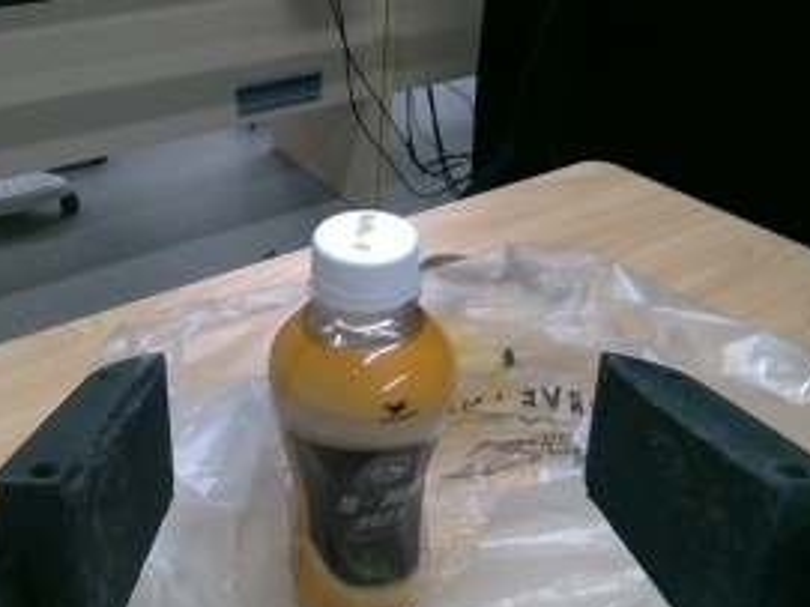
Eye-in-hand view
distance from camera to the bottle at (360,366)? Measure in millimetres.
Depth: 181 millimetres.
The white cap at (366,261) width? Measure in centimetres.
Approximately 2.8 centimetres.
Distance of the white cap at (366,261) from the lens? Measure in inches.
That's 6.6 inches.
